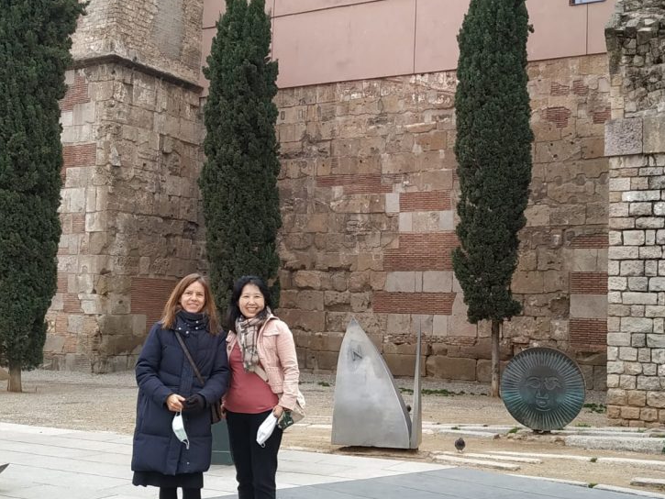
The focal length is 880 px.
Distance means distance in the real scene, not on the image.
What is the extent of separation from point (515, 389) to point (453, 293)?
587 centimetres

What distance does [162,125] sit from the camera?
17.5 m

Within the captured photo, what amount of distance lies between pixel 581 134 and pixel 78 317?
9.53 m

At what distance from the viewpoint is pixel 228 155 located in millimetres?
15461

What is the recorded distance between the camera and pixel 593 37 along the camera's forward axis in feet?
47.5

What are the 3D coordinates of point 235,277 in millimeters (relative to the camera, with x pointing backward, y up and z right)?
(-15094, -477, -1652)

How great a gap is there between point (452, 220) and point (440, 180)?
791 mm

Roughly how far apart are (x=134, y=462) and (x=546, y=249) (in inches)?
454

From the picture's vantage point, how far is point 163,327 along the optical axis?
167 inches

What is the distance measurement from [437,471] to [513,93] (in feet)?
26.6

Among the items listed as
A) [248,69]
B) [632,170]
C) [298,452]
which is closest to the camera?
[298,452]

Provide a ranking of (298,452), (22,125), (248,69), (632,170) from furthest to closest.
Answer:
(248,69) > (22,125) > (632,170) > (298,452)

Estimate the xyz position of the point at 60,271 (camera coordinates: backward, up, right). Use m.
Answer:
(-16.67, -0.40, -5.06)

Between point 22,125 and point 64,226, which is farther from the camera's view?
point 64,226

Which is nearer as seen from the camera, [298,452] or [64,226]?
[298,452]

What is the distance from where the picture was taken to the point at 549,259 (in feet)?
47.7

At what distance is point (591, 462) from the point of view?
7.96 metres

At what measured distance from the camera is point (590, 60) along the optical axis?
14491 millimetres

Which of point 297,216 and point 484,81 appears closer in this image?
point 484,81

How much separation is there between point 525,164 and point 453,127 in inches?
89.9

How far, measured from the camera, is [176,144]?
17.8 m

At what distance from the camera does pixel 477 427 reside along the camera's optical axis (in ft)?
32.3

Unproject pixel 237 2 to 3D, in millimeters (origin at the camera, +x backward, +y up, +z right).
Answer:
(-15974, 4445, -1711)
